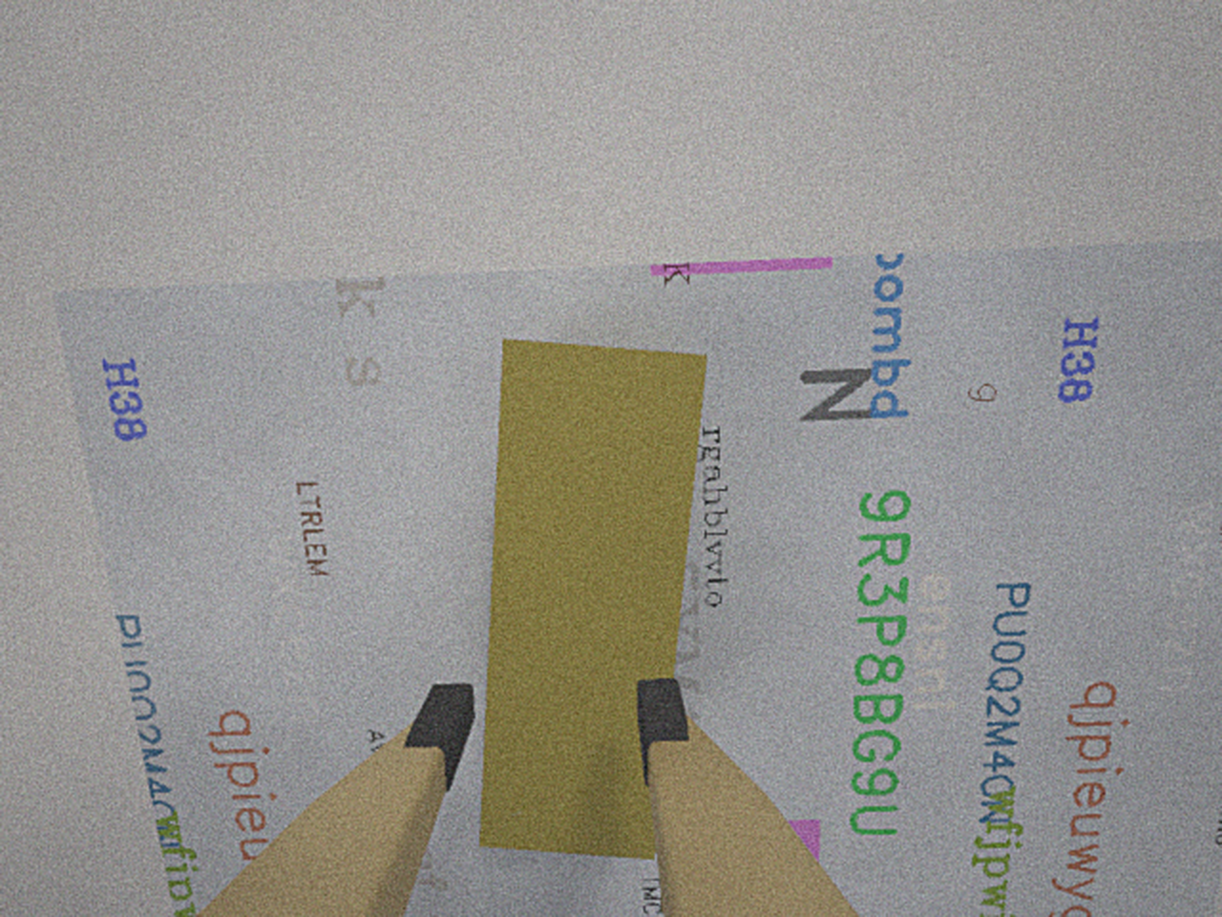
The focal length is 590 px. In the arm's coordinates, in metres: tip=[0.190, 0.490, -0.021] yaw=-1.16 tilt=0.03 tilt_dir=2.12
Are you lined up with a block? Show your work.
Block: pixel (583, 587)
Spot straight below the gripper: (571, 613)
Offset right in the image ≈ 0.003 m
Offset up in the image ≈ 0.007 m
Image right, in the arm's axes = (cos(yaw), sin(yaw)) = (cos(-1.16), sin(-1.16)) = (0.399, -0.917)
Image up, in the arm's axes = (-sin(yaw), cos(yaw)) = (0.917, 0.399)
Move = offset right × image right + offset up × image up = 0.003 × (0.399, -0.917) + 0.007 × (0.917, 0.399) = (0.008, 0.000) m
Target = tip + move = (0.190, 0.490) + (0.008, 0.000) = (0.198, 0.490) m
Length of the move = √(0.008² + 0.000²) = 0.008 m
Lined up (within 0.02 m)? 0.008 < 0.02, so yes
